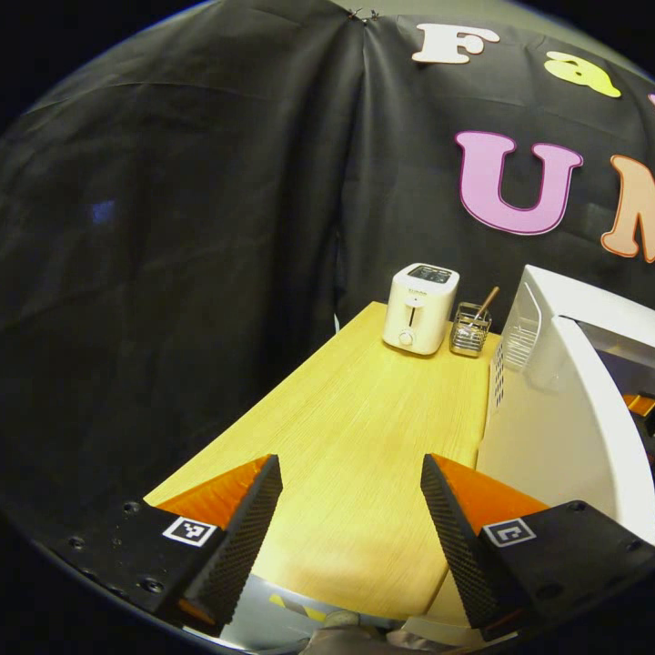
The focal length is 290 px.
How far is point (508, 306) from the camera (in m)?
0.69
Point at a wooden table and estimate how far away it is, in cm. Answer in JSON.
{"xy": [365, 428], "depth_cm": 39.8}
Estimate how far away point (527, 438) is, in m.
0.22
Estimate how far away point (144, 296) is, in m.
0.35
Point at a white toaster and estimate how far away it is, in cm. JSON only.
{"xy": [419, 307], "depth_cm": 53.7}
